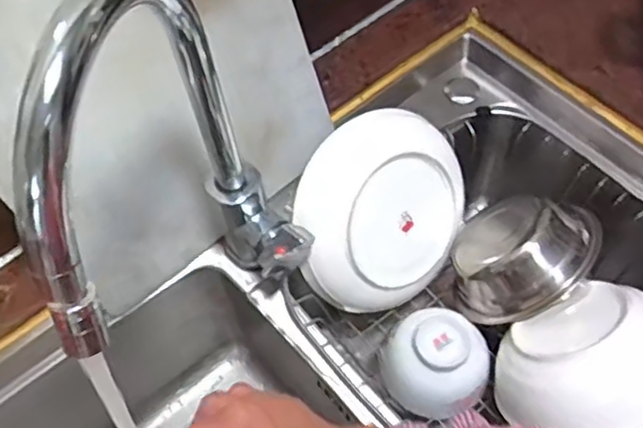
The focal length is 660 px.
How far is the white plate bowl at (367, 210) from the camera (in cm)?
64.8
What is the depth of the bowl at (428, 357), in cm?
64.7
